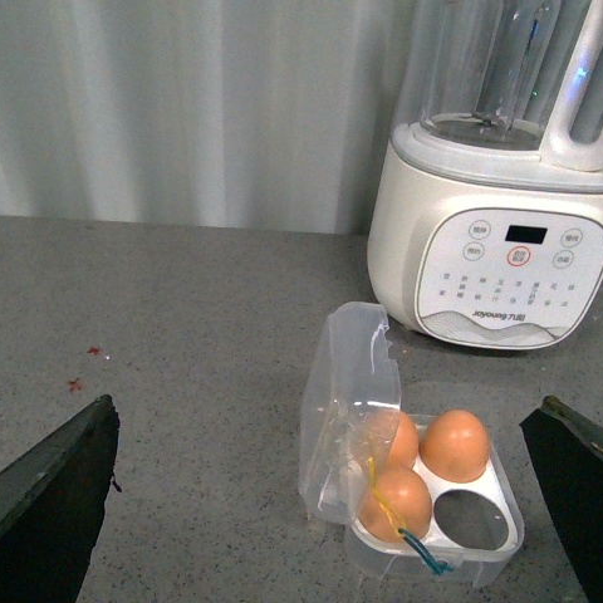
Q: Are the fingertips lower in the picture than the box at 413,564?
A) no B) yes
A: A
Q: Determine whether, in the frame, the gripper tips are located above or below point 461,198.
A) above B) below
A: B
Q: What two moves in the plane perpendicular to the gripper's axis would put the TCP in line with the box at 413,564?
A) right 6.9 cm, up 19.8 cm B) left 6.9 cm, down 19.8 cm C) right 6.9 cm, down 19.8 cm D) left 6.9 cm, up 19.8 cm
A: C
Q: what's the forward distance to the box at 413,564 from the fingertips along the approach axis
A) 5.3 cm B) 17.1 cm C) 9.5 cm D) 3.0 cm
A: C
